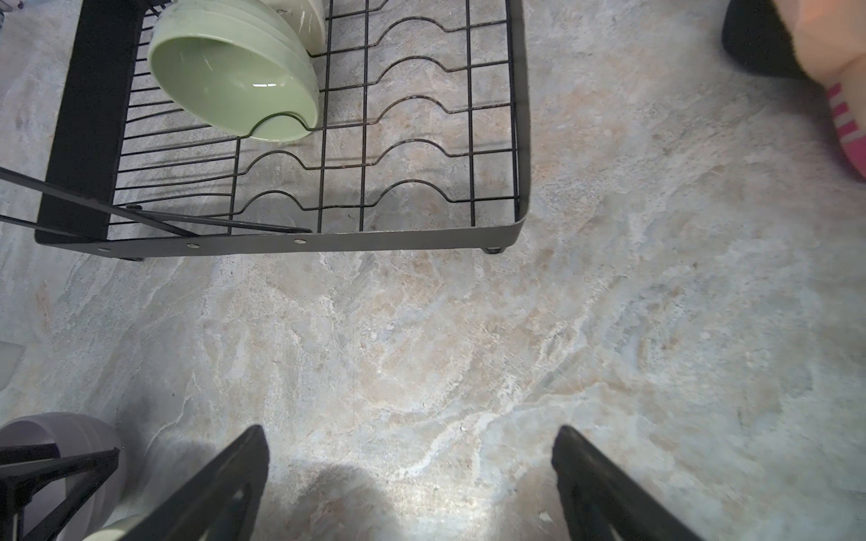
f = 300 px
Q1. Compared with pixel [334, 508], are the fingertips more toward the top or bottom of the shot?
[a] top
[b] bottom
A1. a

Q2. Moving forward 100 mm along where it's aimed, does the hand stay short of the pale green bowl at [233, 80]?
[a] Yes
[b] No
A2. a

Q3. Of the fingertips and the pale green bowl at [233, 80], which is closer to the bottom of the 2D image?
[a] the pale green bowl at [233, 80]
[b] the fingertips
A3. b

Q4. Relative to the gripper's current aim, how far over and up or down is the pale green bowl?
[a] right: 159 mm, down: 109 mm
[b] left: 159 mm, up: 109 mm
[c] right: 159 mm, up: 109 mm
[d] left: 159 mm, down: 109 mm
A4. b

